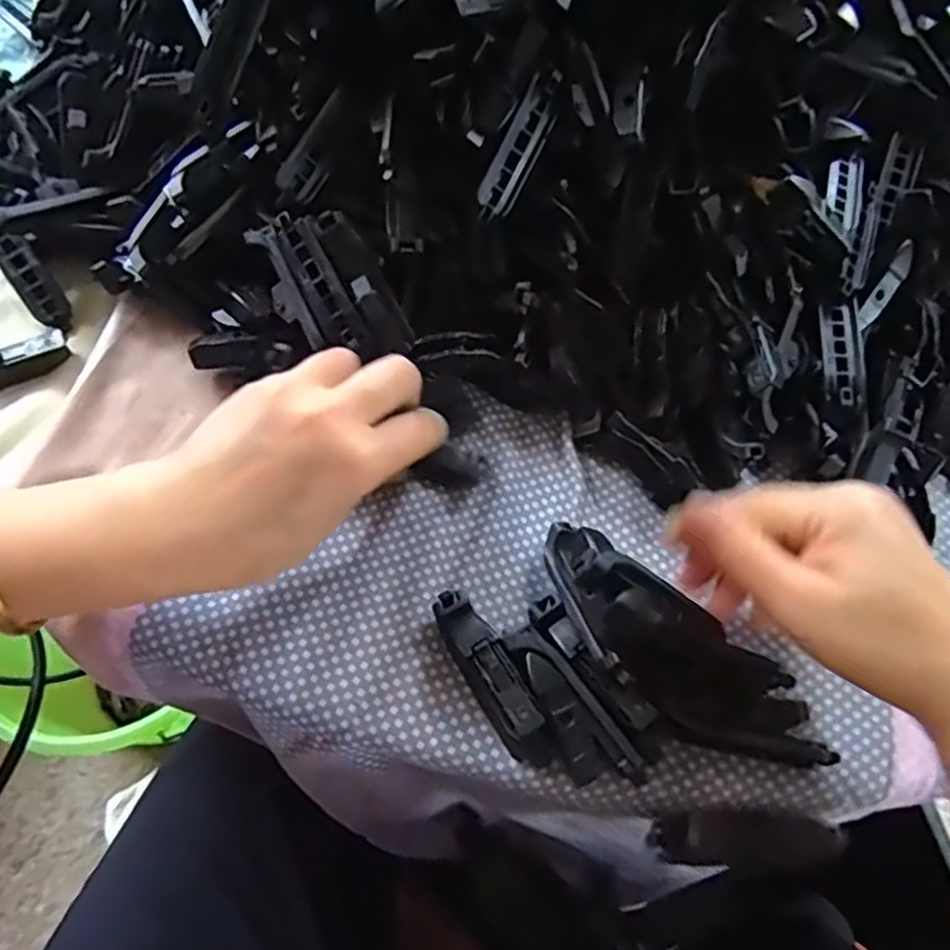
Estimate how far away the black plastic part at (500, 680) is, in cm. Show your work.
Edges: (443, 592), (544, 767)
Physical size: about 8.0 cm
Size in pixels = sqrt((544 - 443)^2 + (767 - 592)^2) = 202 px
Focal length: about 700 px
Depth = focal length * physical size / size in pixels = 700 * 8.0 / 202 = 27.7 cm
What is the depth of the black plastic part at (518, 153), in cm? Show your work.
Edges: (557, 71), (486, 217)
Physical size: about 7.5 cm
Size in pixels = sqrt((557 - 486)^2 + (217 - 71)^2) = 162 px
Depth = focal length * physical size / size in pixels = 700 * 7.5 / 162 = 32.4 cm
